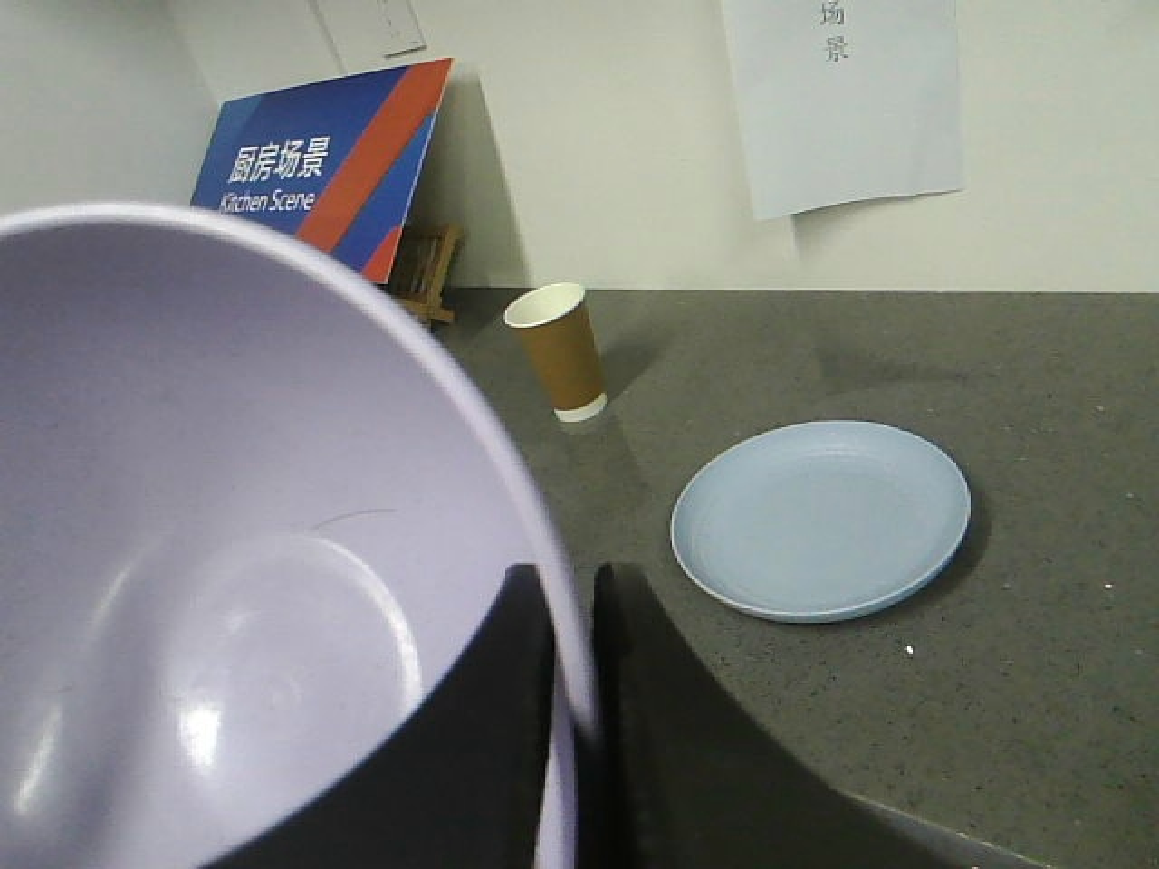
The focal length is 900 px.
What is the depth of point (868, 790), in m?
0.519
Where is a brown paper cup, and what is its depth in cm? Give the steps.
Position in the image: (549, 321)
Edges: (540, 288), (569, 421)
Size in the image = √((569 - 540)² + (421 - 288)²) = 136 px
Real size ≈ 14.6 cm
Distance from the camera = focal length × real size / size in the image = 900 × 14.6 / 136 = 96.6 cm
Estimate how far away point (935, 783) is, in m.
0.510
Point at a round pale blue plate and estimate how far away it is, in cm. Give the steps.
Position in the image: (819, 520)
Edges: (670, 532), (969, 512)
Size in the image = √((969 - 670)² + (532 - 512)²) = 300 px
Real size ≈ 21.7 cm
Distance from the camera = focal length × real size / size in the image = 900 × 21.7 / 300 = 65.1 cm
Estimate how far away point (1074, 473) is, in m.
0.677
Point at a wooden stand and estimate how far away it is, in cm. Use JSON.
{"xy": [424, 254], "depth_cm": 133.7}
